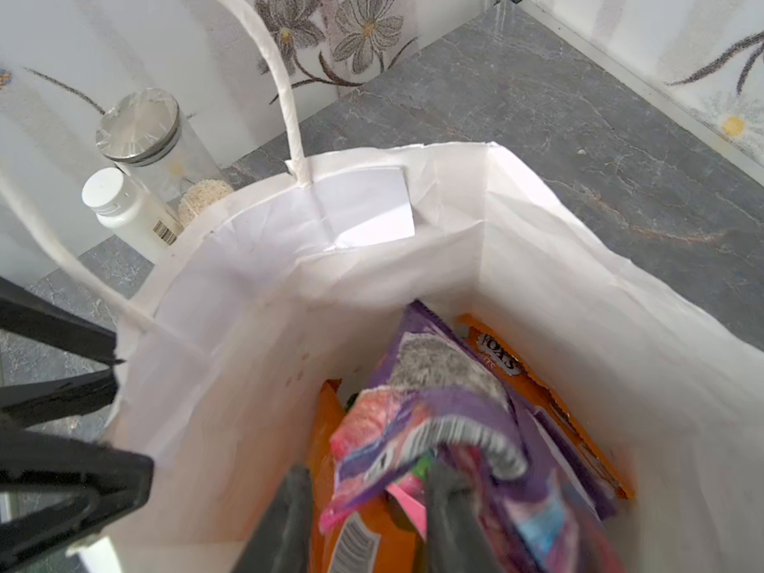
Suppose the metal lid at pixel (143, 135) and the blurred purple-pink packet at pixel (425, 426) trade spots. Would the metal lid at pixel (143, 135) then be the one farther left in the image?

no

Suppose the white bottle at pixel (127, 209) and a cup placed at the exact middle of the image trade positions. Which way does the cup travel, left or right?

left

Would a student be correct in claiming the camera is closer to the blurred purple-pink packet at pixel (425, 426) than to the metal lid at pixel (143, 135)?

yes

If someone denied that the blurred purple-pink packet at pixel (425, 426) is farther from the camera than the metal lid at pixel (143, 135), would they be wrong or right?

right

Suppose each object is pasted where the other one was. Is the white bottle at pixel (127, 209) now to the left or right of the blurred purple-pink packet at pixel (425, 426)?

right

If a level laser beam moves downward across the image from its top, which of the blurred purple-pink packet at pixel (425, 426) or the white bottle at pixel (127, 209) does it cross first?

the white bottle

